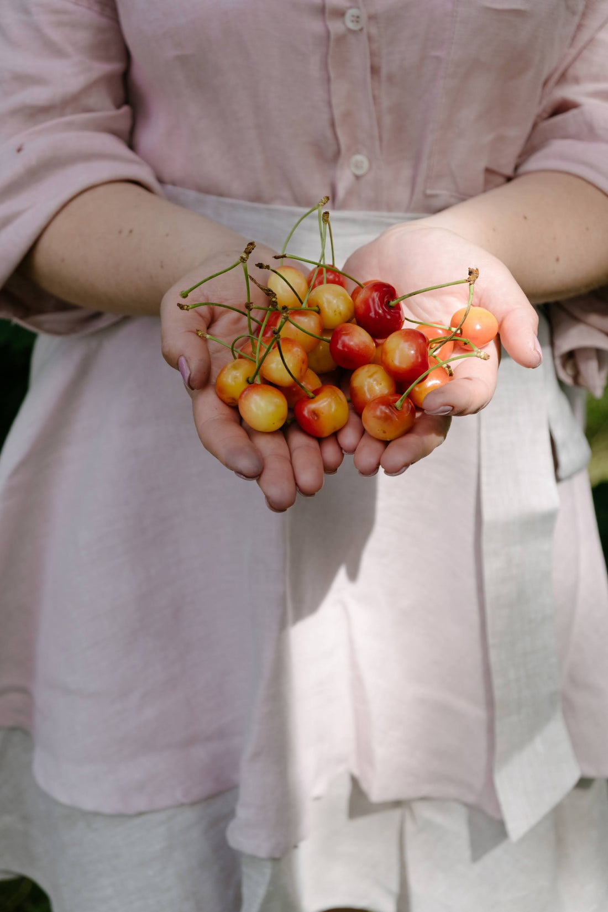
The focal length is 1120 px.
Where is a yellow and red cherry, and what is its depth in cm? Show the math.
Position in the image: (376, 308)
Edge pixels: (366, 282), (387, 336)
Span in the image = sqrt((387 - 366)^2 + (336 - 282)^2) = 58 px
True span: about 2.4 cm
Depth = focal length * true span / span in the image = 1120 * 2.4 / 58 = 46.3 cm
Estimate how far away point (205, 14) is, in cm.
46.8
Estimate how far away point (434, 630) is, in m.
0.53
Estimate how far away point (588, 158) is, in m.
0.50
